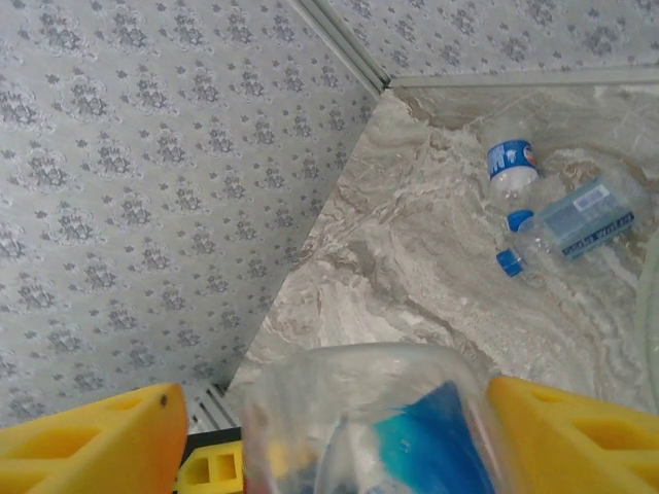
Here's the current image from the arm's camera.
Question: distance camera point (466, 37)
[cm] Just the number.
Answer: 62.9

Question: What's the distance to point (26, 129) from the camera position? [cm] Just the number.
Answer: 52.8

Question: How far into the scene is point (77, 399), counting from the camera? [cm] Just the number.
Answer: 66.6

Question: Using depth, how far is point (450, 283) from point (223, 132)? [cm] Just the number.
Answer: 45.5

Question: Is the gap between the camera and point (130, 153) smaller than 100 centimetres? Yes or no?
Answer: yes

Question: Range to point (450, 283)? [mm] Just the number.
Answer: 561

